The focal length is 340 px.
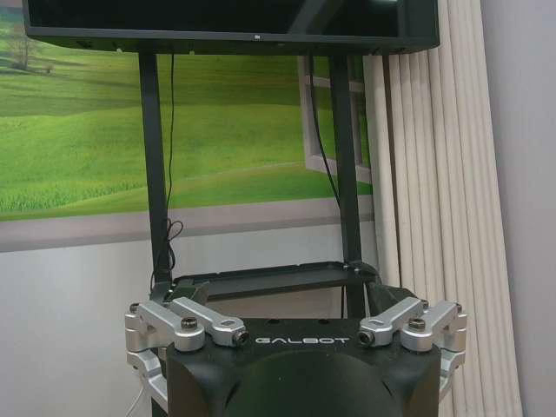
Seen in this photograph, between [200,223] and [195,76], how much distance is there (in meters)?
0.430

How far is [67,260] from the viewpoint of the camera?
3.094 feet

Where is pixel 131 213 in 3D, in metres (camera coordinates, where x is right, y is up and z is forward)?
(-0.406, -0.006, 0.968)

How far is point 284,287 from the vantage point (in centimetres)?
74.3

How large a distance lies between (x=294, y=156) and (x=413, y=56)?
0.434 metres

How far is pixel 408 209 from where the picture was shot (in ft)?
3.119

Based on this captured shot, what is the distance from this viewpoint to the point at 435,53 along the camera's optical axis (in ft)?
3.162

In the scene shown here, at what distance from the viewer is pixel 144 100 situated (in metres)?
0.845

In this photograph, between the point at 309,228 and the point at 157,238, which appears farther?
the point at 309,228

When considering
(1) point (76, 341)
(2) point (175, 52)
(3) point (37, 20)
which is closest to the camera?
(3) point (37, 20)

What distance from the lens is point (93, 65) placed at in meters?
0.953

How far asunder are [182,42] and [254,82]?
0.294m

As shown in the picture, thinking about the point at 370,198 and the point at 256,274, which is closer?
the point at 256,274

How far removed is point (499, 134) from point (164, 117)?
0.992 meters

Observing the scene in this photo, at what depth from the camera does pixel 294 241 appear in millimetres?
1040

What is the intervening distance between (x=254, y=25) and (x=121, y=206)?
59.8cm

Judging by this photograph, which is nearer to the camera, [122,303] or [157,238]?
[157,238]

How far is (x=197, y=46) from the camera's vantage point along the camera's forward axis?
2.604 ft

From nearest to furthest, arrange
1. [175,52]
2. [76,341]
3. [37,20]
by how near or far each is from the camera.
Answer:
1. [37,20]
2. [175,52]
3. [76,341]

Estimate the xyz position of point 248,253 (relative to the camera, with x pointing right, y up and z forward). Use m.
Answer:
(-0.078, -0.126, 1.019)

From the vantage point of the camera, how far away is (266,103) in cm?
102.6

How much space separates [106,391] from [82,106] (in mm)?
810

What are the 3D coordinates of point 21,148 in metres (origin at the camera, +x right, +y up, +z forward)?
(-0.692, 0.173, 0.924)
